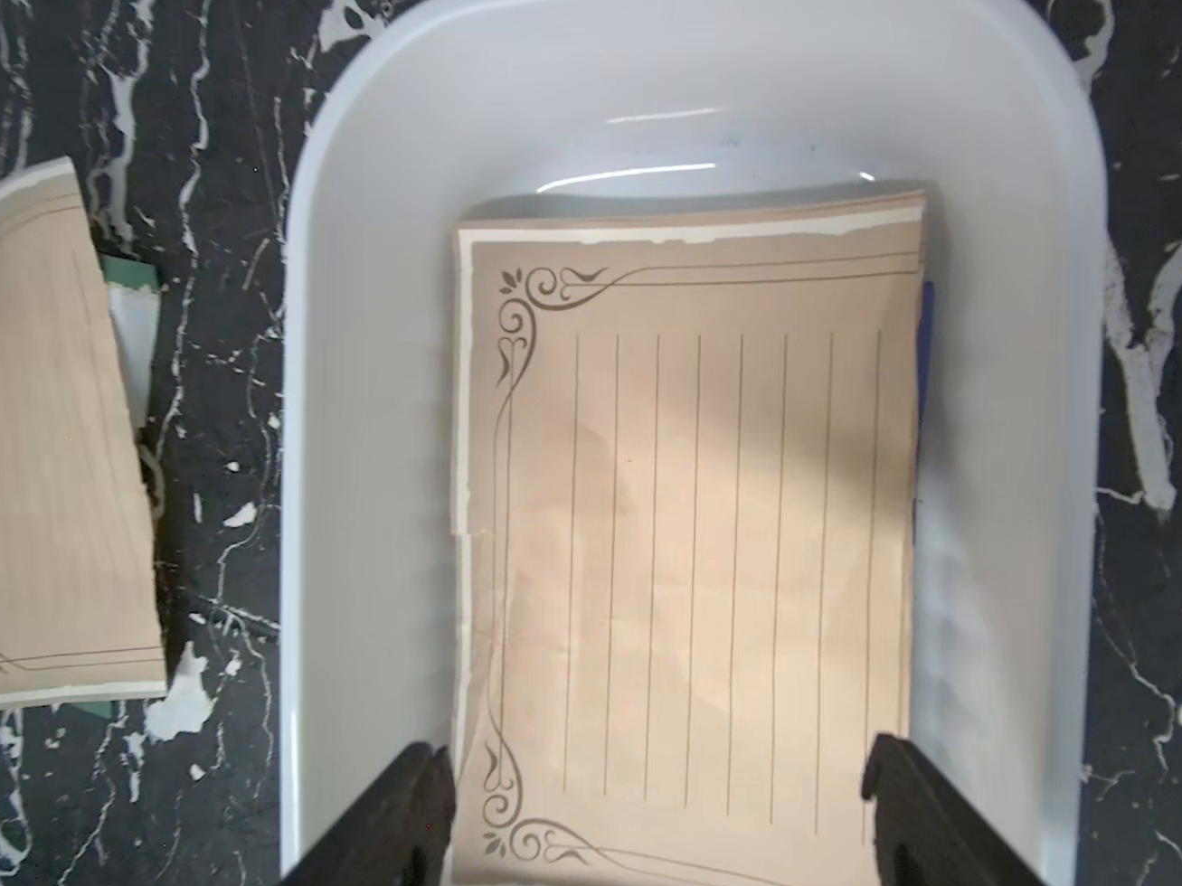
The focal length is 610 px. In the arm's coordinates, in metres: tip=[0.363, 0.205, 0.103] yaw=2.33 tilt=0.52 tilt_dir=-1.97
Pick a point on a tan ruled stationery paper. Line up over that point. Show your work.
Tan ruled stationery paper: at (689, 356)
Going straight down, the gripper lands at: (725, 622)
Gap right in the image ≈ -0.010 m
Gap up in the image ≈ 0.069 m
Image right, in the arm's axes = (cos(yaw), sin(yaw)) = (cos(2.33), sin(2.33)) = (-0.688, 0.725)
Image up, in the arm's axes = (-sin(yaw), cos(yaw)) = (-0.725, -0.688)
Move = gap right × image right + gap up × image up = -0.010 × (-0.688, 0.725) + 0.069 × (-0.725, -0.688) = (-0.043, -0.055) m
New position = tip + move = (0.363, 0.205) + (-0.043, -0.055) = (0.320, 0.150) m
Length of the move = √((-0.043)² + (-0.055)²) = 0.070 m
Lined up before moving (within 0.02 m)? 0.070 ≥ 0.02, so no
